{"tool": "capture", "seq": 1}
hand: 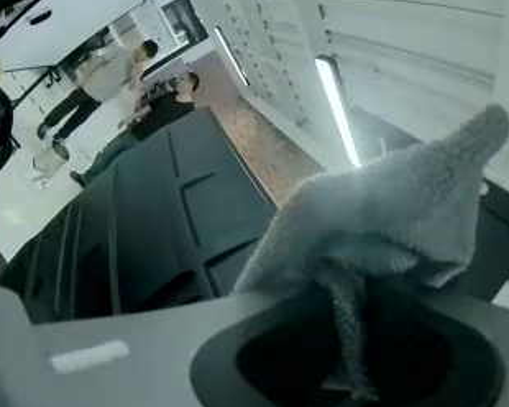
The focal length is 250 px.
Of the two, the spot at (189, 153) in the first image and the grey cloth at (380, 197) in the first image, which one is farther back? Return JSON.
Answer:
{"value": "spot at (189, 153) in the first image"}
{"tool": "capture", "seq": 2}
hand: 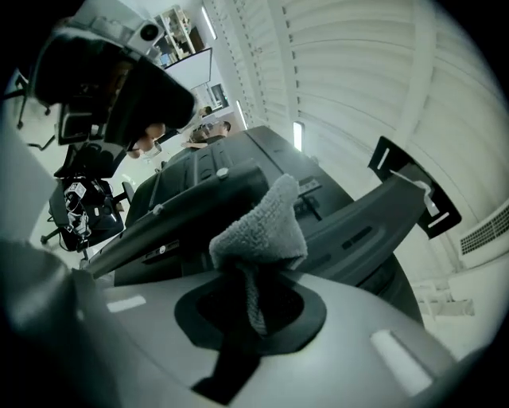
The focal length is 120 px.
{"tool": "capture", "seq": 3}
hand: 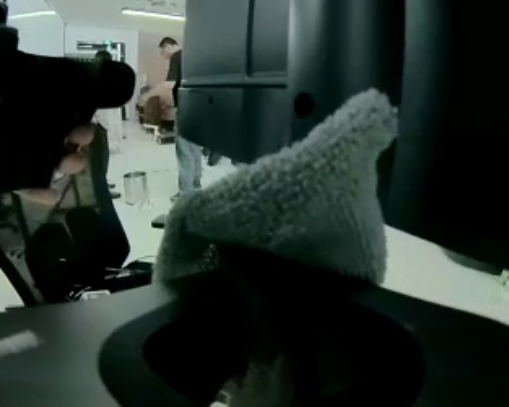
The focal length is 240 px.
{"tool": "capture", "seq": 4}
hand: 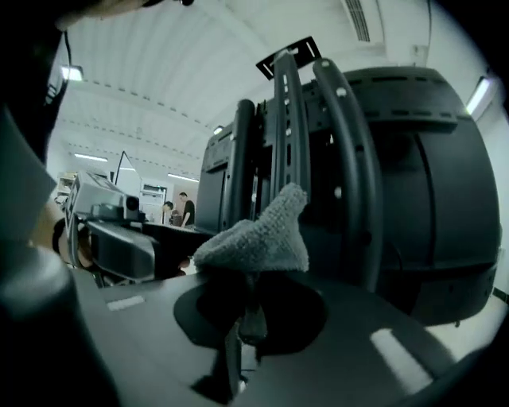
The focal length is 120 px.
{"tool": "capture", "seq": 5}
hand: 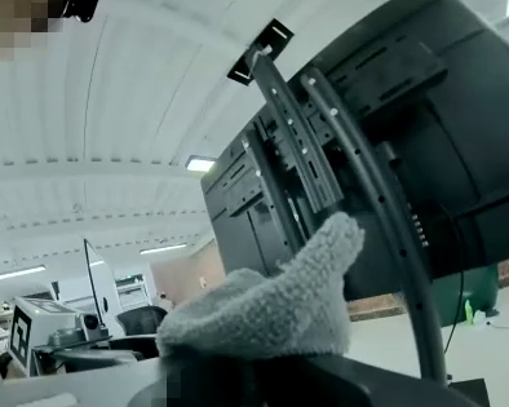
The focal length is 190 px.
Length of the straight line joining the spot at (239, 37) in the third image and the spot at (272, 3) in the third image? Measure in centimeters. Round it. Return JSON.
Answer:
{"value_cm": 8}
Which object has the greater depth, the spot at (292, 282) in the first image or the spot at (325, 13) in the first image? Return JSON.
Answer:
{"value": "spot at (325, 13) in the first image"}
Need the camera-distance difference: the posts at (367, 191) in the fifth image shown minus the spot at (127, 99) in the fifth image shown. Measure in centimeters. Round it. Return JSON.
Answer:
{"value_cm": -127}
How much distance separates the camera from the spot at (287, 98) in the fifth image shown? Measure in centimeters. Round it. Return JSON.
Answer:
{"value_cm": 48}
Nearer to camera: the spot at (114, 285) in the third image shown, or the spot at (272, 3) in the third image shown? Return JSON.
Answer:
{"value": "spot at (272, 3) in the third image shown"}
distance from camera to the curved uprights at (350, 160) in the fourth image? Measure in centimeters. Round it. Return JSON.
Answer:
{"value_cm": 11}
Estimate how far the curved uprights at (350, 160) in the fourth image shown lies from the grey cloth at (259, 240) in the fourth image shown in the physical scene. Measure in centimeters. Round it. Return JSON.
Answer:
{"value_cm": 13}
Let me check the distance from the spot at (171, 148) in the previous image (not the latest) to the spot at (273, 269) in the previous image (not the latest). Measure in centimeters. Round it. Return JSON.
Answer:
{"value_cm": 390}
